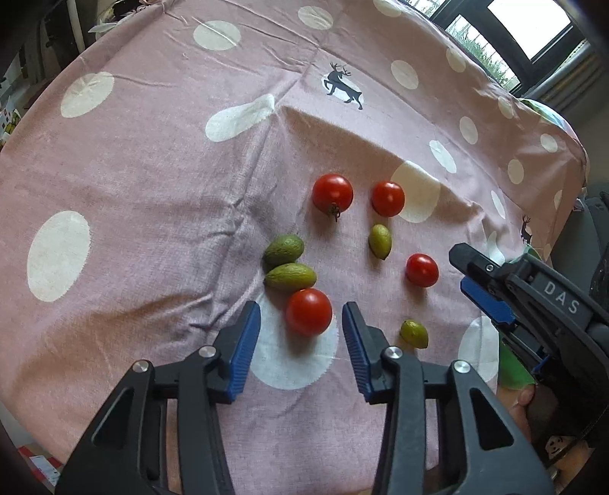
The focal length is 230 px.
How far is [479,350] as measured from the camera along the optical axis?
166 millimetres

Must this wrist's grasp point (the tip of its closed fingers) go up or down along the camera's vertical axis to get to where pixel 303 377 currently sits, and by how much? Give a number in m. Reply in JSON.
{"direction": "down", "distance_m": 0.043}

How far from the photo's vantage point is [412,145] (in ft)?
0.911

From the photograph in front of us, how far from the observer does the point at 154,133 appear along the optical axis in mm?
149

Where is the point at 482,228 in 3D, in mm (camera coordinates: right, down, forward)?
(217, -25, 226)

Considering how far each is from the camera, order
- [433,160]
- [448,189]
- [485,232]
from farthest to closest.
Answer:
[433,160], [485,232], [448,189]

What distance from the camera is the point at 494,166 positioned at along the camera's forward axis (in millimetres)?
397

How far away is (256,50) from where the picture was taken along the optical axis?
0.223 m

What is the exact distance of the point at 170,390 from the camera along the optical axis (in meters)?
0.061

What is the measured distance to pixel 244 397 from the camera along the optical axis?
107 mm

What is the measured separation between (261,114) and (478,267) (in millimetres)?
185

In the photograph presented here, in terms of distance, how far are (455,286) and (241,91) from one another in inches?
11.81

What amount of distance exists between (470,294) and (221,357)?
0.177 metres

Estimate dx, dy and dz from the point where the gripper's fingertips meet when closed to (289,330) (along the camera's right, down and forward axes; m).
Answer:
(-0.009, 0.015, 0.006)

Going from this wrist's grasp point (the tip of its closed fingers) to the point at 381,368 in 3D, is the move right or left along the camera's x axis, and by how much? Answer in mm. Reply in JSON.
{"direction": "right", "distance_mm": 28}

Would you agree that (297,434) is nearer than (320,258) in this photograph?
Yes

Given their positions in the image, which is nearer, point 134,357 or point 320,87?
point 134,357

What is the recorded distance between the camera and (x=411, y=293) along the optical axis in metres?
0.184

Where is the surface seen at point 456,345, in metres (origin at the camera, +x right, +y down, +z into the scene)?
(0.143, 0.091, 0.173)

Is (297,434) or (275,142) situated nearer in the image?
(297,434)

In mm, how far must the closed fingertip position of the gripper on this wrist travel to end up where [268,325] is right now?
24

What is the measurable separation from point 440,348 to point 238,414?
0.174m

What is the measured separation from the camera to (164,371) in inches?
2.60

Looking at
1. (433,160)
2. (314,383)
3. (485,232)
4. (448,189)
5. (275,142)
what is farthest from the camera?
(433,160)

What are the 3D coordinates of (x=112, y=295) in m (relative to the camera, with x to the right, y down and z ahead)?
(-0.096, 0.023, 0.085)

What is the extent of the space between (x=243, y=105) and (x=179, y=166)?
0.329 feet

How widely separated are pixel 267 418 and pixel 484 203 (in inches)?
17.34
